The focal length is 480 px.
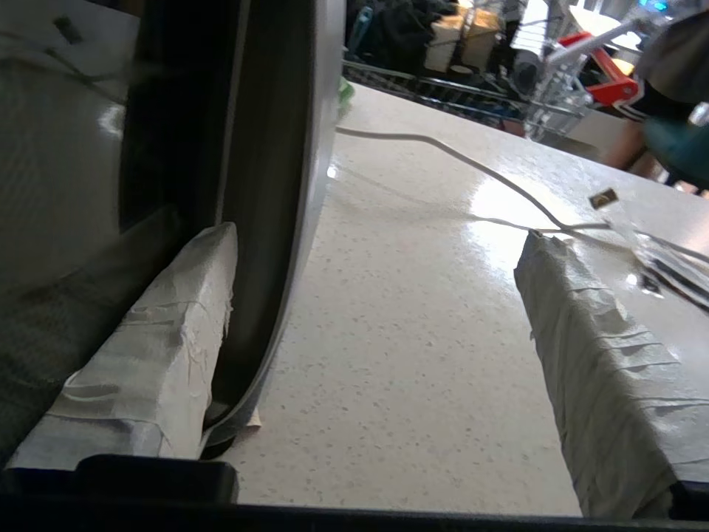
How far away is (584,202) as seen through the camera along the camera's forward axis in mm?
595

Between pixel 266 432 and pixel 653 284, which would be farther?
pixel 653 284

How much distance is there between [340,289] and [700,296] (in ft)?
1.280

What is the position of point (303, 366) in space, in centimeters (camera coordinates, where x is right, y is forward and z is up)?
(-3.4, 31.2, -6.6)

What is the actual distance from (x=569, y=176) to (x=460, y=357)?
1.306 ft

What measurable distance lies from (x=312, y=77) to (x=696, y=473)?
96 mm

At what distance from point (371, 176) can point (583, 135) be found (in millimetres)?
2083

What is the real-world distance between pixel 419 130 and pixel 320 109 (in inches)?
21.29

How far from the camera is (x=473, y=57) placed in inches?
43.19

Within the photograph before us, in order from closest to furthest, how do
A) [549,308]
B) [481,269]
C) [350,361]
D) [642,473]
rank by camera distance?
[642,473], [549,308], [350,361], [481,269]

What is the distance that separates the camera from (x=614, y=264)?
50.5cm

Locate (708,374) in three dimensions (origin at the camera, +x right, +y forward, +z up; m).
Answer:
(0.301, 0.417, -0.093)

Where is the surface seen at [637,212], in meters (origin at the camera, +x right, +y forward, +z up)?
(0.354, 0.613, 0.067)

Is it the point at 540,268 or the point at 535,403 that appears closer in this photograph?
the point at 540,268

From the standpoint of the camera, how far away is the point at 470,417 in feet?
1.037

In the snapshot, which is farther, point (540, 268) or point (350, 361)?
point (350, 361)

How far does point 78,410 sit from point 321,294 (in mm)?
291

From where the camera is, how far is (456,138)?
0.633 m

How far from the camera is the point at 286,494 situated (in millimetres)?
250

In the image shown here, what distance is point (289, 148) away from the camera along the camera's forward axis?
0.115m

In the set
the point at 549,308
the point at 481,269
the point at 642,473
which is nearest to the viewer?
the point at 642,473

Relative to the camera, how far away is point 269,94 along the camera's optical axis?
0.110 metres

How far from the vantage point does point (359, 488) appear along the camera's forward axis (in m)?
0.262
